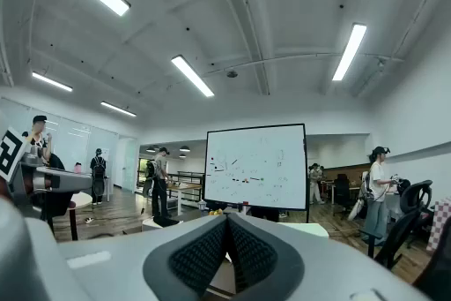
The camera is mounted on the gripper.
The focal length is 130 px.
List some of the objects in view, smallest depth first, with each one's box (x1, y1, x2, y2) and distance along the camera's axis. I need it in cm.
- whiteboard: [204, 124, 307, 210], 140.4 cm
- ceiling light: [171, 56, 214, 97], 176.1 cm
- black backpack: [145, 160, 156, 179], 258.2 cm
- black office chair: [334, 174, 356, 219], 290.6 cm

